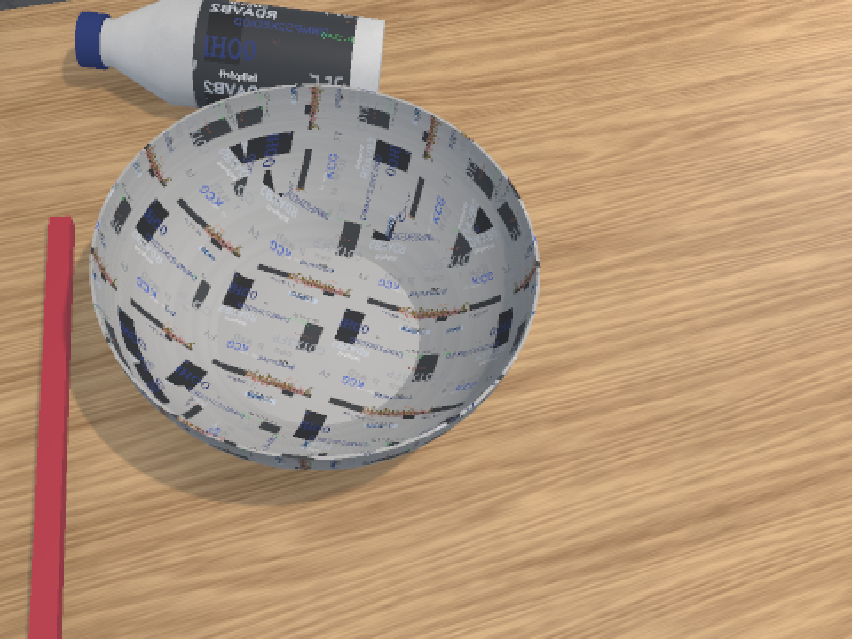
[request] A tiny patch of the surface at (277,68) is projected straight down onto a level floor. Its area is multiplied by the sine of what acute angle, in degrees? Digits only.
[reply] 40
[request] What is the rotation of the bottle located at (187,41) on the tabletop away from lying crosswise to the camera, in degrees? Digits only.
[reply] 3
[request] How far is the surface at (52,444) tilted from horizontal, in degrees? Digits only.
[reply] 0
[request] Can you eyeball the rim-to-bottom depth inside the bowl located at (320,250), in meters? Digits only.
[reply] 0.074
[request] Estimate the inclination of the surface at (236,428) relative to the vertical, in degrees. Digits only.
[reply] 42
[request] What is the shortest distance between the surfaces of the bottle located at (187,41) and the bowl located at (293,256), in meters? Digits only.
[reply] 0.036
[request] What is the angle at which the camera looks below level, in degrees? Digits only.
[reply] 60
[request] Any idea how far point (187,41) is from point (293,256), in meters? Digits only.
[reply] 0.126
